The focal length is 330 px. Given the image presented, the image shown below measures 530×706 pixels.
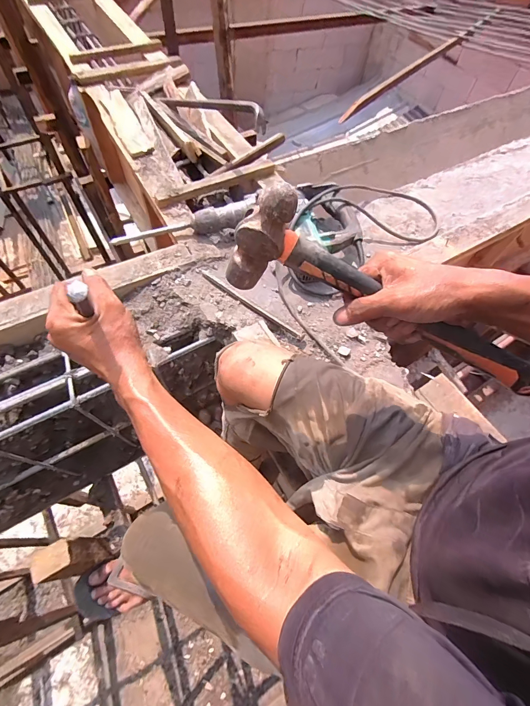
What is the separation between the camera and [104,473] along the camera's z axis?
2.801 feet

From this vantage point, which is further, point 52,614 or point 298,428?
point 52,614

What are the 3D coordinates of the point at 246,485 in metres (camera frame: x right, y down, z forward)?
(-0.015, 0.114, 0.281)

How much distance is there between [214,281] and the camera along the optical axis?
71.2 centimetres

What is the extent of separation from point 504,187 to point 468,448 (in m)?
0.89

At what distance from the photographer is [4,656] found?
1.55 meters

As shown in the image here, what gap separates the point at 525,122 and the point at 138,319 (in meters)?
1.74

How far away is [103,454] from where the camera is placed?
0.87m

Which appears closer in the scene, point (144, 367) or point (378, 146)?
point (144, 367)

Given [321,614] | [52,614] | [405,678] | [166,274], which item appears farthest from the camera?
[52,614]

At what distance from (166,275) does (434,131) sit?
116.5cm

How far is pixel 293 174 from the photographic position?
104.1 cm

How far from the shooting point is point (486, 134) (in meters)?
1.30

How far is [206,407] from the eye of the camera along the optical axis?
0.92 m

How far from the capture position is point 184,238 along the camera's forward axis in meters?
0.77

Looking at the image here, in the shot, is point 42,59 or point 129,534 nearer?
point 129,534

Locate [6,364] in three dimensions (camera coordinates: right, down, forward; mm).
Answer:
(-497, 23, 631)

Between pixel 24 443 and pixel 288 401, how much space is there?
1.970ft

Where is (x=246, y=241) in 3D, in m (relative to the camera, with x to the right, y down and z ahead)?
(-0.017, -0.103, 0.302)

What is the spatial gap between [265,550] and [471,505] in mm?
201

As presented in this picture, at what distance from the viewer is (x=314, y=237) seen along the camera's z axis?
0.70m

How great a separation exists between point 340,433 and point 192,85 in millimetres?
1079

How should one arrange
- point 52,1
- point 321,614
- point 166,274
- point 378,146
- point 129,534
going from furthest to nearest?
1. point 52,1
2. point 378,146
3. point 166,274
4. point 129,534
5. point 321,614
